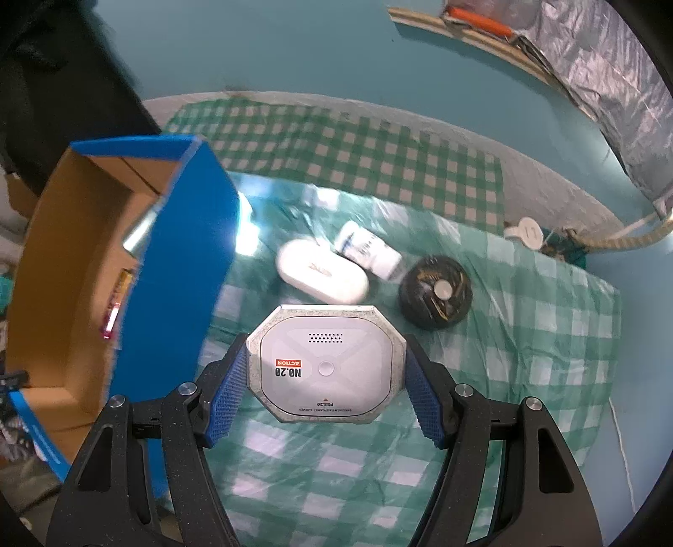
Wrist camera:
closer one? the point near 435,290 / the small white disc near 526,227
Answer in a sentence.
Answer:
The point near 435,290 is nearer.
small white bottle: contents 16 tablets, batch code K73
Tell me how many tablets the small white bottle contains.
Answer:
16 tablets
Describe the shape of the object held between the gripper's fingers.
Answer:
It is a flat octagon, wider than it is tall, with a rim around its edge.
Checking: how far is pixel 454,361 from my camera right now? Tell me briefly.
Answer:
Close to 19.4 cm.
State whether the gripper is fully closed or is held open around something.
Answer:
The gripper is held partly open, with its fingers closed on an object between them.
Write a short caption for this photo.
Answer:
A gripper holds a white and silver octagonal object above a green and white checked cloth beside a blue cardboard box.
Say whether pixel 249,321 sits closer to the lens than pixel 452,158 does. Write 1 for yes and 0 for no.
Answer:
1
